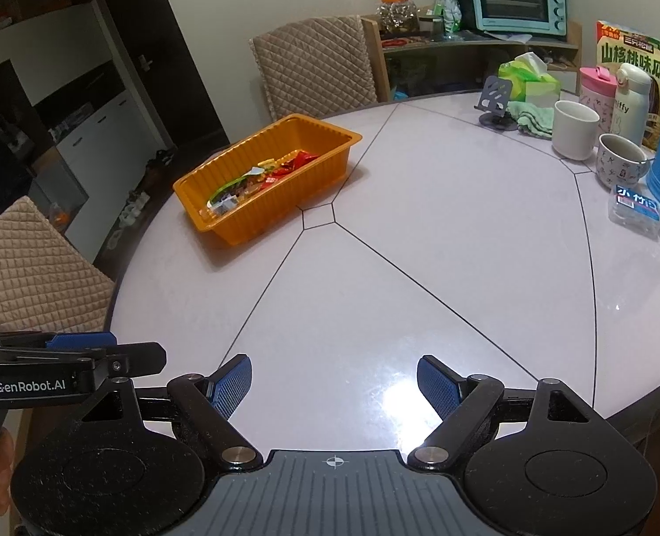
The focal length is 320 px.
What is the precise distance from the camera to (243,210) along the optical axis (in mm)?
433

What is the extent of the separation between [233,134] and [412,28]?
999mm

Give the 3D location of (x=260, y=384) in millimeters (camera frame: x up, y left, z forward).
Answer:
(-120, 72, 320)

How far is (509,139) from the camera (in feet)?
1.67

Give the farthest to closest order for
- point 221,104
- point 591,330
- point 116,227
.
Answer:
point 116,227, point 221,104, point 591,330

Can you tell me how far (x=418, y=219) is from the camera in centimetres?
42.0

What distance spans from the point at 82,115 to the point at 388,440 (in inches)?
114.49

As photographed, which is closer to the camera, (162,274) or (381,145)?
(162,274)

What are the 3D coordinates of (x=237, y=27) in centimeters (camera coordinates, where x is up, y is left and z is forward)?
(106.6, 40.9, 112.1)

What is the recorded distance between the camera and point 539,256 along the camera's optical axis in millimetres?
334

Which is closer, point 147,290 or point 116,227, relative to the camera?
point 147,290

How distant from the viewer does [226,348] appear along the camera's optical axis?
359 mm

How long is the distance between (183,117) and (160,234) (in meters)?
2.85

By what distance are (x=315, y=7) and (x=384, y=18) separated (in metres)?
0.31

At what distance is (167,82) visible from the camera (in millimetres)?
2482

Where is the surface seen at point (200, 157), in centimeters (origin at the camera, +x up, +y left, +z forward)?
(98.1, 113.3, 262.4)

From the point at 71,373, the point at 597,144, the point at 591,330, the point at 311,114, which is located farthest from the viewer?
the point at 311,114

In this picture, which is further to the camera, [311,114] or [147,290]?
[311,114]

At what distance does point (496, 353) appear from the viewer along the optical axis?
0.912 ft

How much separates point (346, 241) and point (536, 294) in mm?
242

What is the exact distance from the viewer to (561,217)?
0.36m

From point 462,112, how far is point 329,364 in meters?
0.59

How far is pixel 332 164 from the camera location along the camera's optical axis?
0.48 metres
